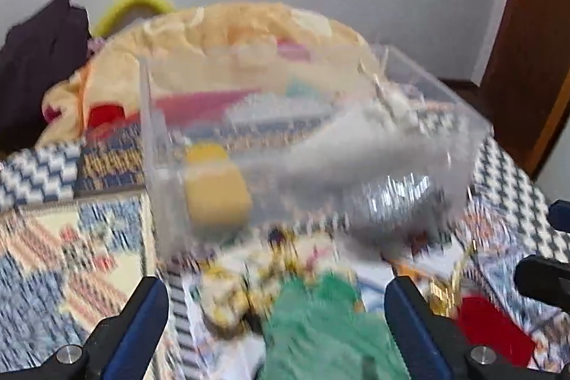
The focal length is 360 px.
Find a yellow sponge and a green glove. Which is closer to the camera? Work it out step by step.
Yellow sponge: at (216, 189), depth: about 19.6 cm
Green glove: at (334, 375), depth: about 13.9 cm
Depths: 13.9 < 19.6
Closer to the camera: green glove
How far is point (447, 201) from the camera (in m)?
0.236
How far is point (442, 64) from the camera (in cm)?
209.8
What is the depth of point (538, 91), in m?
1.705
